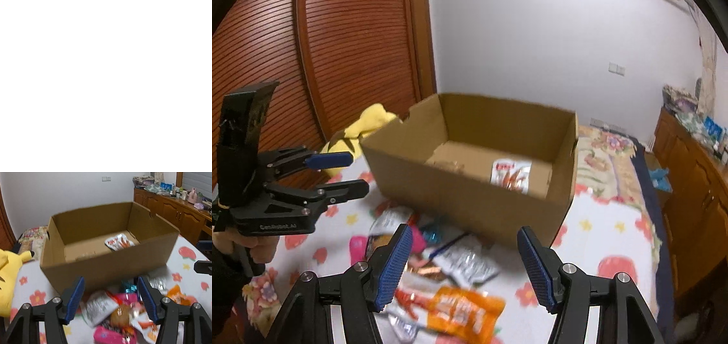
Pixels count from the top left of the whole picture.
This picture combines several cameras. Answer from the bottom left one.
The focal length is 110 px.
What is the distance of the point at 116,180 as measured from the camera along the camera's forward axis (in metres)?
1.714

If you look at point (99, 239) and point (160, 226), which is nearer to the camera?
point (160, 226)

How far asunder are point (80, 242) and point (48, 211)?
5.735 feet

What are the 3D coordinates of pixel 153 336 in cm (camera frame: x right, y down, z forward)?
(8.2, 14.6, 15.1)

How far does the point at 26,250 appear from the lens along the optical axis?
79.2cm

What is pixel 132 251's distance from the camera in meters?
0.200

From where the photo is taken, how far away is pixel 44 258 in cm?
18.5

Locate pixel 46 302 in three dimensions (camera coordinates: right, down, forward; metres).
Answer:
(-0.153, 0.117, 0.237)

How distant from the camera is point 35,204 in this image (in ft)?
4.861

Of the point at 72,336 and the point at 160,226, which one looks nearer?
the point at 72,336

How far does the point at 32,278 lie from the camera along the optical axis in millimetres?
291

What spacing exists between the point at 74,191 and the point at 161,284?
1.956m

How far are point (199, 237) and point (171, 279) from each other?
4.096 ft

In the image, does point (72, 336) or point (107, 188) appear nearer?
point (72, 336)

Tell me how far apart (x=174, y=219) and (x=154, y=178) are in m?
0.953

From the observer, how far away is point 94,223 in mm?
388

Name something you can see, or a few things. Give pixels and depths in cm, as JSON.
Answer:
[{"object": "open cardboard box", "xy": [105, 263], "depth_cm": 19.7}, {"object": "wooden sideboard", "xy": [185, 218], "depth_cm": 108.7}]

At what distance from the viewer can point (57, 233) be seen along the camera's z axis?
339mm
